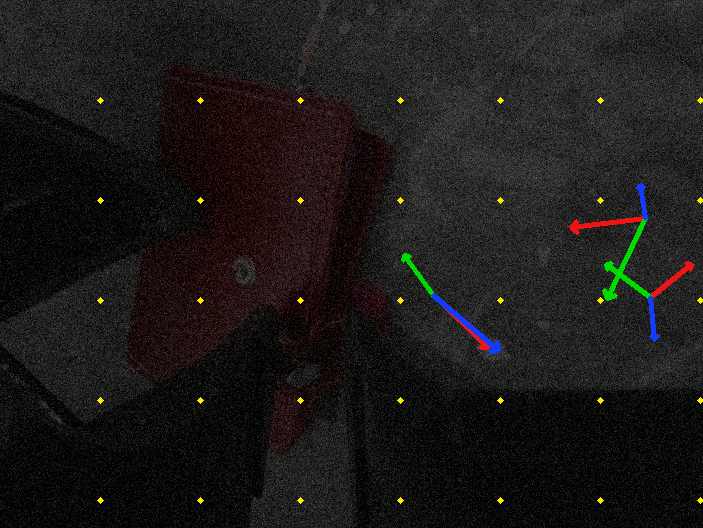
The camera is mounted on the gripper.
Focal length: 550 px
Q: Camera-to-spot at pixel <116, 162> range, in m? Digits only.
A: 0.136
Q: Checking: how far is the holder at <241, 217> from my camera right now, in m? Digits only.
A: 0.156
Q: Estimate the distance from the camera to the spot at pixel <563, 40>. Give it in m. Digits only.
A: 0.127
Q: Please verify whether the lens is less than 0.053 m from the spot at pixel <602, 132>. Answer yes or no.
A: No
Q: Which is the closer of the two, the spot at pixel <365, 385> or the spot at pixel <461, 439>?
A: spot at pixel <461, 439>
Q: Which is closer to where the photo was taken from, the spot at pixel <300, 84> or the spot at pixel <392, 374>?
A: spot at pixel <392, 374>
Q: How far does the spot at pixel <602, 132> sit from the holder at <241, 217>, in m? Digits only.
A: 0.095
